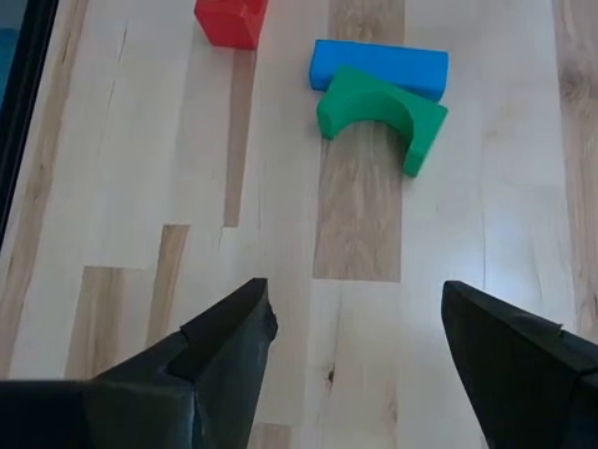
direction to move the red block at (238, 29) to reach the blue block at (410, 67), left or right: right
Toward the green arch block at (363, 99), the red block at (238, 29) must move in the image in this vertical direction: down.
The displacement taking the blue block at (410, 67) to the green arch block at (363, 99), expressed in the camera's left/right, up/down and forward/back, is 2.7cm to the left, 2.1cm down and 1.1cm back.
